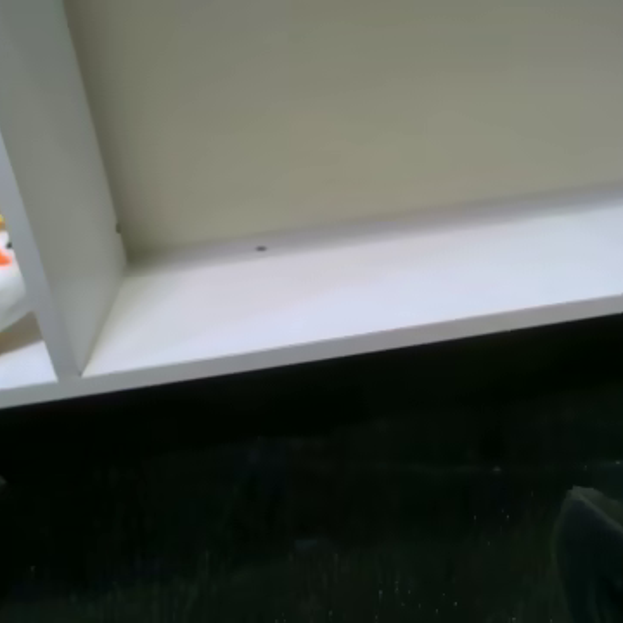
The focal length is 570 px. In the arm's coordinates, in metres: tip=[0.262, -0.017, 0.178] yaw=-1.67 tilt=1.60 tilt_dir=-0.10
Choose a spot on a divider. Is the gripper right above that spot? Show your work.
Divider: pixel (6, 35)
Spot straight below the gripper: below the image
Offset right in the image: about -0.123 m
Offset up in the image: about 0.217 m
Image right, in the arm's axes = (cos(yaw), sin(yaw)) = (cos(-1.67), sin(-1.67)) = (-0.099, -0.995)
Image up, in the arm's axes = (-sin(yaw), cos(yaw)) = (0.995, -0.099)
Move = offset right * image right + offset up * image up = -0.123 * (-0.099, -0.995) + 0.217 * (0.995, -0.099) = (0.228, 0.101) m
Goal = tip + move = (0.262, -0.017) + (0.228, 0.101) = (0.490, 0.084) m
Distance to move = sqrt(0.228^2 + 0.101^2) = 0.249 m
Lined up (within 0.02 m)? 0.249 >= 0.02, so no
